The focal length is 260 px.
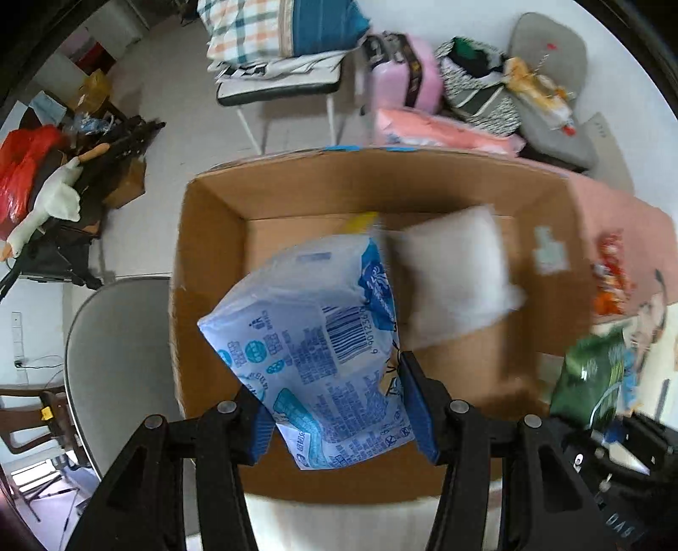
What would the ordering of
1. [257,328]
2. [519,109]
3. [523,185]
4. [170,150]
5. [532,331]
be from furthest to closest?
1. [170,150]
2. [519,109]
3. [532,331]
4. [523,185]
5. [257,328]

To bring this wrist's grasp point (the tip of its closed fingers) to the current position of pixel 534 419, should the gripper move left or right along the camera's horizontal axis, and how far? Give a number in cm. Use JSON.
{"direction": "right", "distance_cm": 6.4}

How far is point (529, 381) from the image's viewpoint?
0.23 m

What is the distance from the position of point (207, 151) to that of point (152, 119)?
768mm

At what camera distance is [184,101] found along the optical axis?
3.765 ft

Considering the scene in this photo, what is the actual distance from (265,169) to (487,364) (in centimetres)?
29.1

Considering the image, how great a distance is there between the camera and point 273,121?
1.08 meters

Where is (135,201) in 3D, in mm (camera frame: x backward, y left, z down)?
(-1103, 1189, -503)

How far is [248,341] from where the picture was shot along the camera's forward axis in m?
0.09

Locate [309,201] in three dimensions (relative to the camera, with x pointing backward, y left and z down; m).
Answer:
(-0.237, 0.029, -0.082)

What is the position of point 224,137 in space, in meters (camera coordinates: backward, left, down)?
(-1.086, 0.597, -0.778)

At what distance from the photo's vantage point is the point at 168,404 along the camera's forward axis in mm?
260

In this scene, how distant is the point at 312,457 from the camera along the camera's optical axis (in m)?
0.10

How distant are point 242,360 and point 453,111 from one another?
0.94 m

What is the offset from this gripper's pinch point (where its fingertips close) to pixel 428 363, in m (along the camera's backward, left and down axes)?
(-0.122, -0.093, 0.044)

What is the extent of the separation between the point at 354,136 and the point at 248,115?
0.59m

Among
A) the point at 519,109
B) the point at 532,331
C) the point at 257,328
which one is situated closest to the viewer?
the point at 257,328

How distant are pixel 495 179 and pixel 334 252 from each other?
182 millimetres

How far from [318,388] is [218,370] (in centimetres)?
16.0

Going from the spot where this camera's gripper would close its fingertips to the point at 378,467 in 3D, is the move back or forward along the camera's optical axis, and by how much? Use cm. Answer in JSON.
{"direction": "forward", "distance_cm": 5.4}

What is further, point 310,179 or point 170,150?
point 170,150

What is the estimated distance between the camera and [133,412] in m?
0.21

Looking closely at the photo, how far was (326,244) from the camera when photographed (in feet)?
0.35

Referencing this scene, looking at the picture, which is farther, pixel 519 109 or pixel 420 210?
pixel 519 109

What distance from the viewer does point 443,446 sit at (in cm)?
6.3

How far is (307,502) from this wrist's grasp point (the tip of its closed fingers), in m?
0.12

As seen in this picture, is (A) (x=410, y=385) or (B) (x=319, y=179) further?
(B) (x=319, y=179)
